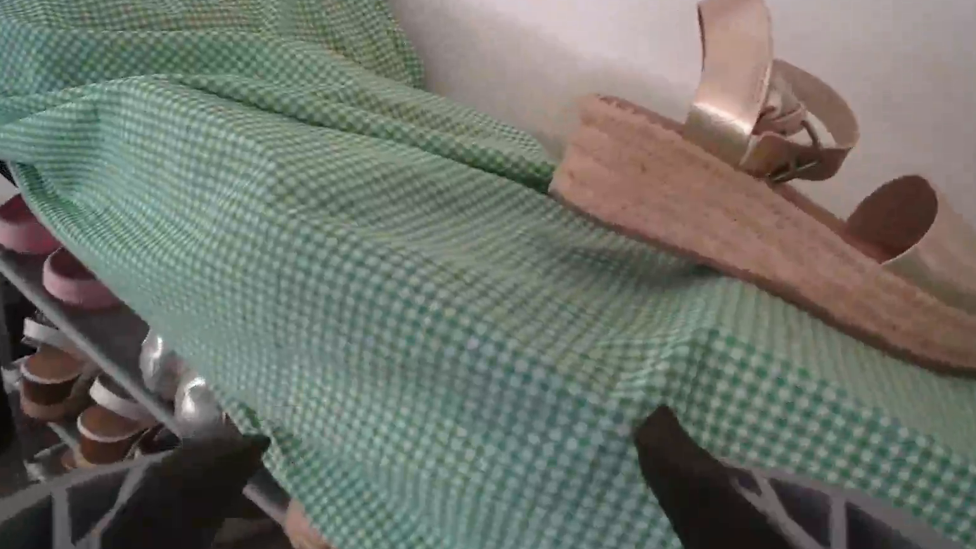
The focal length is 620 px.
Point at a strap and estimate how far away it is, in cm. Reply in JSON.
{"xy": [757, 100], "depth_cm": 24.2}
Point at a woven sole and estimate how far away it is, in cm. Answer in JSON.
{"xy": [633, 170], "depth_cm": 27.9}
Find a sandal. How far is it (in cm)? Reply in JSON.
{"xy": [903, 275], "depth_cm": 24.6}
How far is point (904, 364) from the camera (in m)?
0.249
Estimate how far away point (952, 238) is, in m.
0.239
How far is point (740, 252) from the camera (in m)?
0.273
